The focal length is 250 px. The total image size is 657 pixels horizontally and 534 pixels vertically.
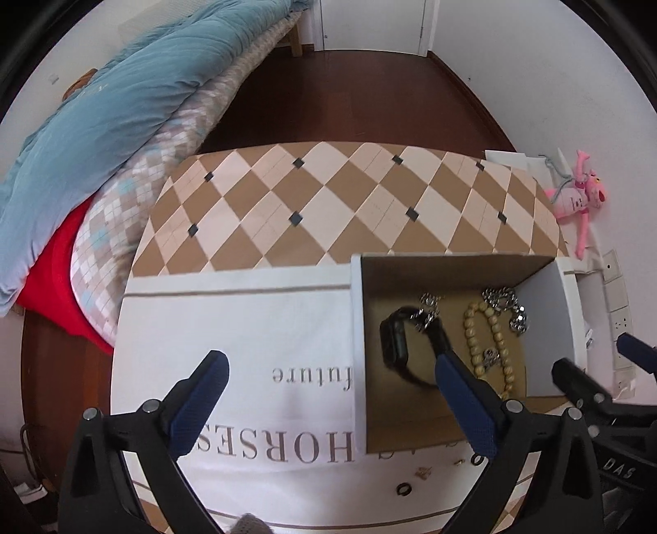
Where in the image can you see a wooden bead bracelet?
(491,341)

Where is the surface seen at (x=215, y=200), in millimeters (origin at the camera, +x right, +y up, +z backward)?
(-136, 93, -266)

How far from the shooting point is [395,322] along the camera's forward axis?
17.5 centimetres

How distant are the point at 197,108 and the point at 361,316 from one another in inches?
20.56

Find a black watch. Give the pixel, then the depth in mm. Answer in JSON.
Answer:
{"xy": [396, 341], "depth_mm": 170}

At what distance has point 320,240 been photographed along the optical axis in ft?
0.787

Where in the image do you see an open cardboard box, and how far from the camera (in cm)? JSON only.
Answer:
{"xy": [357, 349], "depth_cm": 13.4}

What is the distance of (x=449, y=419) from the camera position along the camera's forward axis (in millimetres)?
161

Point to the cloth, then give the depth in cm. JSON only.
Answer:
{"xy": [246, 329], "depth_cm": 21.1}

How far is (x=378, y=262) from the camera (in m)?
0.161

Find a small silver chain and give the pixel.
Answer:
(429,310)

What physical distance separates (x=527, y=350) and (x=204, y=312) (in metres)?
0.315

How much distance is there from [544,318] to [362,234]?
19.4cm

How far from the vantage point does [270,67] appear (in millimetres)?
1307

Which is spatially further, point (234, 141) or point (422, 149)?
point (234, 141)

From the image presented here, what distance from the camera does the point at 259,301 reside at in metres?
0.220

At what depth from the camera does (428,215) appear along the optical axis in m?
0.247

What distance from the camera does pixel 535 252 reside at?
0.226 metres

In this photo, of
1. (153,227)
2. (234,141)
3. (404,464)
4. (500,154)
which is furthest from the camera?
(234,141)

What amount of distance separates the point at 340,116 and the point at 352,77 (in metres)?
0.508

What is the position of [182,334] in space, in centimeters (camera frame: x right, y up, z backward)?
(-14.3, -5.4, -21.0)

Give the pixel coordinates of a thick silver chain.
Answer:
[507, 306]

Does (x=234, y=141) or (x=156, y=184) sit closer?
(x=156, y=184)
